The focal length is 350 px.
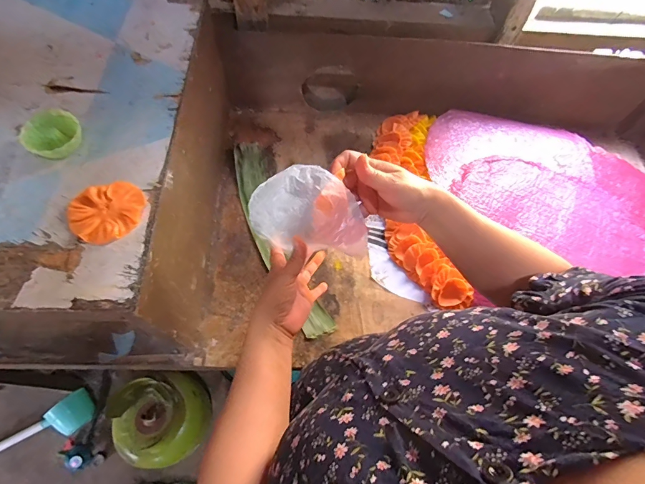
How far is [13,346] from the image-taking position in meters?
0.546

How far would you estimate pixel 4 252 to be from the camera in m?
0.367

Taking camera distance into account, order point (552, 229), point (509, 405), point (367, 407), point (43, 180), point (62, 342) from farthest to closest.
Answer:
point (552, 229)
point (62, 342)
point (43, 180)
point (367, 407)
point (509, 405)

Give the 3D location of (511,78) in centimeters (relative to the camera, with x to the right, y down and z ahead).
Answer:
(45.9, -39.6, 86.1)

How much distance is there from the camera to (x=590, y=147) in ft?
2.439

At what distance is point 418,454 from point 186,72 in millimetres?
525

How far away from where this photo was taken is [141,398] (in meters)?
0.991

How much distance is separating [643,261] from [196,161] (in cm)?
77.7

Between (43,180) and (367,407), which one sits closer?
(367,407)

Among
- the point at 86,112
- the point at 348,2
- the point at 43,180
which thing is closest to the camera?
the point at 43,180

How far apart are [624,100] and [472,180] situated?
1.402ft

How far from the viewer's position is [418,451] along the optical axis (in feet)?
0.736

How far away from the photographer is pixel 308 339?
22.82 inches

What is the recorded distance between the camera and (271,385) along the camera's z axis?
362 mm

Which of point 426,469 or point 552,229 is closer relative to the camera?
point 426,469

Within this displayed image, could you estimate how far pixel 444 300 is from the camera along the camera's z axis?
61.7 centimetres

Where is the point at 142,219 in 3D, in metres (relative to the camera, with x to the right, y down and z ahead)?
(-0.199, -0.025, 0.392)

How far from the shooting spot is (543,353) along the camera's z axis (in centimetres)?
23.7

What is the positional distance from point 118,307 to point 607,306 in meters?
0.416

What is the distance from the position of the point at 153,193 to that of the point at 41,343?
34.7cm

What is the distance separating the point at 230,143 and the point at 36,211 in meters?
0.390

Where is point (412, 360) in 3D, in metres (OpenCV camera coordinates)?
(0.073, 0.097, 0.291)

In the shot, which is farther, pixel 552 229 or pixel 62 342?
pixel 552 229
